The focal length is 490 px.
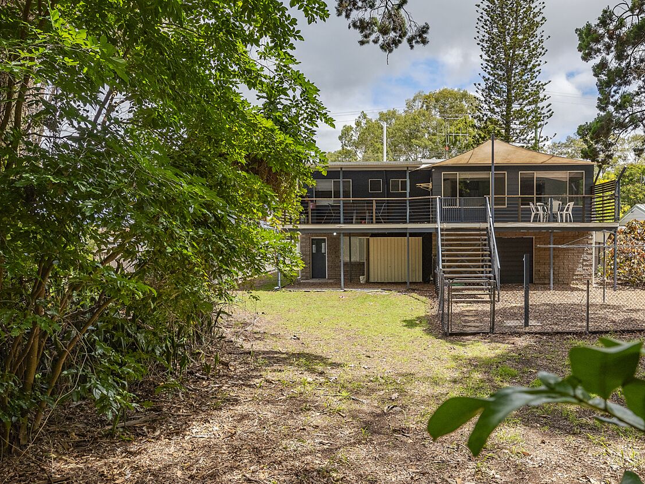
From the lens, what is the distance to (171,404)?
495cm

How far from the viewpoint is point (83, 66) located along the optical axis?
2761 mm

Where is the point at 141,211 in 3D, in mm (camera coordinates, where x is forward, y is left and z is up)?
(3040, 1017, 171)

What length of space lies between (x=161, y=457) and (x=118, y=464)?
282mm

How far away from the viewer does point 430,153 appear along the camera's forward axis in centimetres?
3571

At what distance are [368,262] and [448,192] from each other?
440 cm

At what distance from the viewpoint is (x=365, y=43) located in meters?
9.11

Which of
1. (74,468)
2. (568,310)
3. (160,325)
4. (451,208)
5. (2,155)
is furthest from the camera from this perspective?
(451,208)

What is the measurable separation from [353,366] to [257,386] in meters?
1.46

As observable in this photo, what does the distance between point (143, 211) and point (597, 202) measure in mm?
16182

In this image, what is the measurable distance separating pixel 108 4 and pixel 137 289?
1.62 metres

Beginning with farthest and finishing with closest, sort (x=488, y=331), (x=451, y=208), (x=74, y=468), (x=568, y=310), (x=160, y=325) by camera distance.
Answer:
(x=451, y=208) → (x=568, y=310) → (x=488, y=331) → (x=160, y=325) → (x=74, y=468)

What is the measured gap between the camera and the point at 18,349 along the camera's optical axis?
12.1 feet

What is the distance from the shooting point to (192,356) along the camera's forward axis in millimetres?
6140

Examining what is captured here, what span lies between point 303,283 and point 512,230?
7.85 m

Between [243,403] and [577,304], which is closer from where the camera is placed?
[243,403]

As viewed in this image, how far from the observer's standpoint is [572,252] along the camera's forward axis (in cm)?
1668

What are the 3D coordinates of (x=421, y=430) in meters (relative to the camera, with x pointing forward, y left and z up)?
(4.24, -0.90, -1.69)

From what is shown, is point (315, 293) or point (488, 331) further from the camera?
point (315, 293)

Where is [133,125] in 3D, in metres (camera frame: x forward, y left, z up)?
(3.77, 1.30, 0.82)

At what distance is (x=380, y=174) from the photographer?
19.8 m

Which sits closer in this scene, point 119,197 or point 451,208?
point 119,197

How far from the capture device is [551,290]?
1448 centimetres
